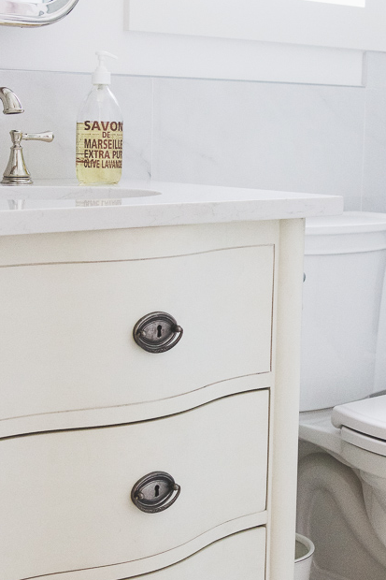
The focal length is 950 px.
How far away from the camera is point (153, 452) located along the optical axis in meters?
1.13

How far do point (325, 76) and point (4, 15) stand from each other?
0.74m

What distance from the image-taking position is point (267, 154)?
1.86 metres

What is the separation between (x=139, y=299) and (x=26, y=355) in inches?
5.8

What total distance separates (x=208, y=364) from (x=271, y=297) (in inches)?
5.3

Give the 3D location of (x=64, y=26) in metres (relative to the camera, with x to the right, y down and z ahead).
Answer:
(-0.21, -0.42, 1.56)

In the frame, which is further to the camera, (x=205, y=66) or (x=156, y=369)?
(x=205, y=66)

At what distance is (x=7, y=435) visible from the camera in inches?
40.4

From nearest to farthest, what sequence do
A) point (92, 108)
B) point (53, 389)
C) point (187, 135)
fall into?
point (53, 389)
point (92, 108)
point (187, 135)

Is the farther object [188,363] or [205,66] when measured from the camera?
[205,66]

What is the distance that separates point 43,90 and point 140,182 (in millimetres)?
215

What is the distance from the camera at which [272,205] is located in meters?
1.17

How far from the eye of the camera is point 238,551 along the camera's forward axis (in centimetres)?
126

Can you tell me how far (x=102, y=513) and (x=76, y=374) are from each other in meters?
0.17

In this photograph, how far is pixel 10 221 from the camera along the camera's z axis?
3.15 feet

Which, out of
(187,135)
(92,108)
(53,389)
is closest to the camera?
(53,389)

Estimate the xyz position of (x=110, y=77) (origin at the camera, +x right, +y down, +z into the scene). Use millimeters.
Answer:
(-130, -337, 1535)

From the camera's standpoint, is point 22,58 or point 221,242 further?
point 22,58

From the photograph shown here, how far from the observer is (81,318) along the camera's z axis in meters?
1.06

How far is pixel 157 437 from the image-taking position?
3.71 feet

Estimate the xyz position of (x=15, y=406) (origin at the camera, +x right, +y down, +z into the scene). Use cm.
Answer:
(-19, 13, 103)

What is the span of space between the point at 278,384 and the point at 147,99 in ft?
2.08

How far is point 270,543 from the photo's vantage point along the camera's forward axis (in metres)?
1.30
